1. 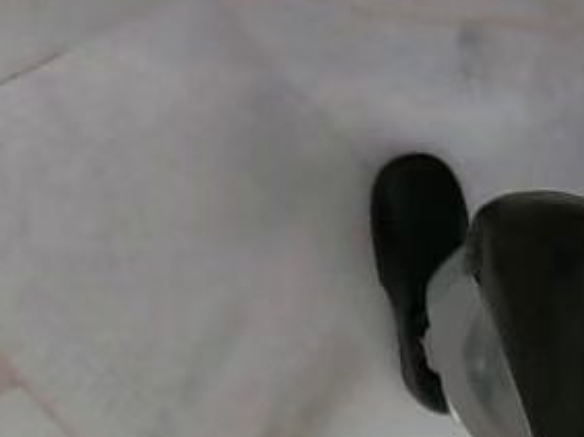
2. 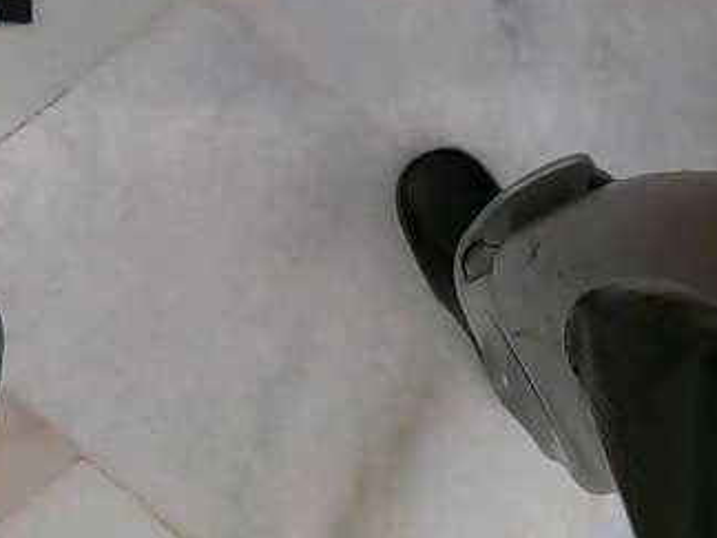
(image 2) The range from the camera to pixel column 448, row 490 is 64.2 cm.
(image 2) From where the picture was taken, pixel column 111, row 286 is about 61.8 cm away.
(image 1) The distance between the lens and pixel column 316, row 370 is 65.9 cm.
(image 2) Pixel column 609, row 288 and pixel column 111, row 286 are 55.2 cm apart.
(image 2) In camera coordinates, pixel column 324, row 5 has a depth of 59.8 cm.
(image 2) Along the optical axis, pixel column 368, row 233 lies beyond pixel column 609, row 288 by 51.4 cm.
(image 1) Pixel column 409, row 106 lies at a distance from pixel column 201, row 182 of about 16.6 cm.
